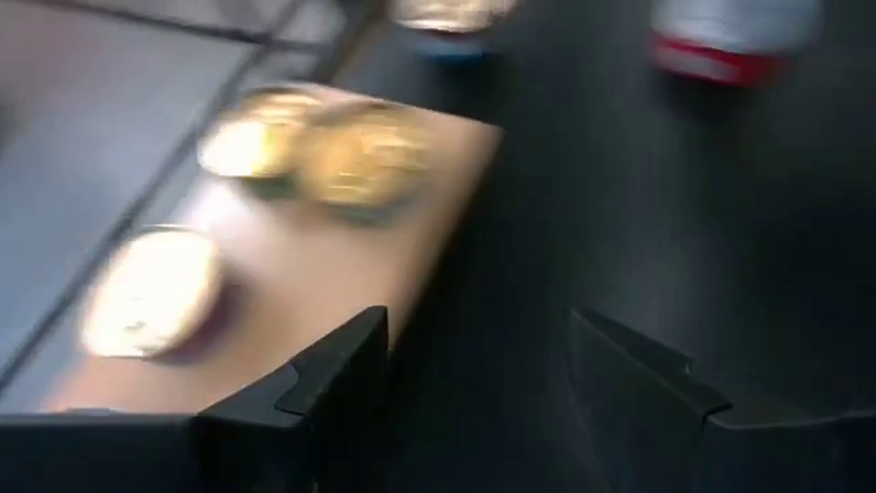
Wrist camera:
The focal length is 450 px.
Question: Robot self-check: advance 400 millimeters in gripper direction; still short of the gold lid at (156, 288)? Write 1 for yes and 0 for no.
Answer: 0

Question: What is the lateral distance, with direction, from the gripper tips to the gold lid at (156, 288)? A rough figure will do.
Answer: left: 186 millimeters

